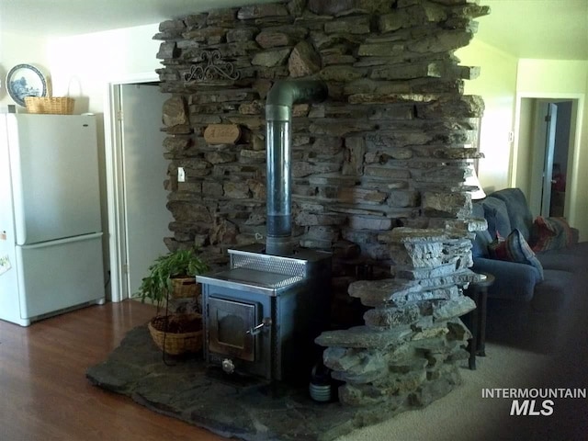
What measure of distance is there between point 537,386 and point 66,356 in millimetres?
2733

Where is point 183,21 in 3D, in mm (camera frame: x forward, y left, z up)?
(3910, 745, 1338)

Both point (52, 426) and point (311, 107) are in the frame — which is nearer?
point (52, 426)

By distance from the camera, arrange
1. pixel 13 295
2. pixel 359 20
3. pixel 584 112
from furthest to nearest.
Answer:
1. pixel 13 295
2. pixel 359 20
3. pixel 584 112

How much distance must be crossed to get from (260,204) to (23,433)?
72.9 inches

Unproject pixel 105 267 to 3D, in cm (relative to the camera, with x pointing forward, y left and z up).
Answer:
(476, 155, -39)

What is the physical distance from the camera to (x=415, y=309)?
288 cm

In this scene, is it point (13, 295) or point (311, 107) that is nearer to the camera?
point (311, 107)

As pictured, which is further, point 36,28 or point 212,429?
point 36,28

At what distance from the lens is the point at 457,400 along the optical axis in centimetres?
301

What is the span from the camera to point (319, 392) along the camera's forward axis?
9.39 feet

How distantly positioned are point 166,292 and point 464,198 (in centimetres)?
180

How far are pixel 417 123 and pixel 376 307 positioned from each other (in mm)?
1047

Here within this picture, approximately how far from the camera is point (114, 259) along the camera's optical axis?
4.64m

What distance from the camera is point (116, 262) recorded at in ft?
15.3

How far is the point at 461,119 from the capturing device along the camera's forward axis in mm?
3064

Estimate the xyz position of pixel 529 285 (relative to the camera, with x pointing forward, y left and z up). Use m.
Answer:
(3.54, -1.43, -0.39)

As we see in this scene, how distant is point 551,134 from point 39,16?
334 cm

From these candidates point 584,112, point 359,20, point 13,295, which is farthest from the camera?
point 13,295

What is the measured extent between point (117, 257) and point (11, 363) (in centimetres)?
130

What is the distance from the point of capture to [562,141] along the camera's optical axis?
111 inches

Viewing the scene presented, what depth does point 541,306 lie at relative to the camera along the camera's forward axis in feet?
11.2

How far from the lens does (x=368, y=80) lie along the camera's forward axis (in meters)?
3.27
